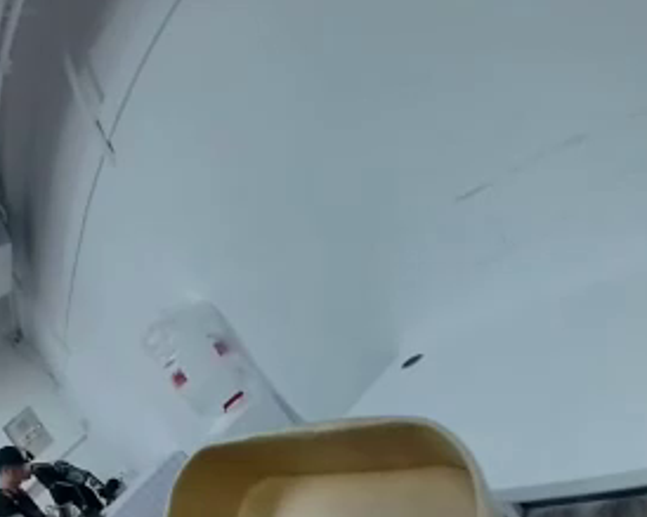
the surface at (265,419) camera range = 149.0 centimeters
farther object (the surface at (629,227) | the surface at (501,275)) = the surface at (501,275)
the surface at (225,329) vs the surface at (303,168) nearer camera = the surface at (303,168)
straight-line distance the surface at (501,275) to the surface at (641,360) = 50.0 centimeters
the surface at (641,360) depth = 33.7 centimeters
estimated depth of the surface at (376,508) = 12.5 centimeters
